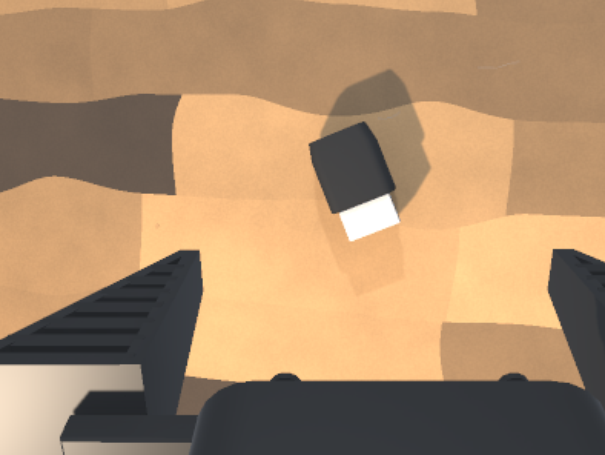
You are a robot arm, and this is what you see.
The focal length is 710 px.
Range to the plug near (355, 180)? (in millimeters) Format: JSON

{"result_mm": 213}

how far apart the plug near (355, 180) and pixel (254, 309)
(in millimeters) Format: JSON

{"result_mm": 57}

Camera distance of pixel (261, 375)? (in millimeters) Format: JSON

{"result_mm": 238}

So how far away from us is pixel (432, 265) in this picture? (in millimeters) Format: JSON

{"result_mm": 226}

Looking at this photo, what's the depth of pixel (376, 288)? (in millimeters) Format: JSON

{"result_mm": 229}

